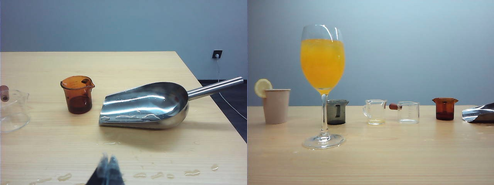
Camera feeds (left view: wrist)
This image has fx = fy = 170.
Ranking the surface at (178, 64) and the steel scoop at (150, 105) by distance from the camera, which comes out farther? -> surface at (178, 64)
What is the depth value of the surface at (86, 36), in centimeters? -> 160.6
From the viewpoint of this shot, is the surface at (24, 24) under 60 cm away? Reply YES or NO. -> NO
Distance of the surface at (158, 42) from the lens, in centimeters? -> 169.9
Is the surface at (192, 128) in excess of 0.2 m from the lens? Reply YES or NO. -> YES
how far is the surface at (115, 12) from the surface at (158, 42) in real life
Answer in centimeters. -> 49.4
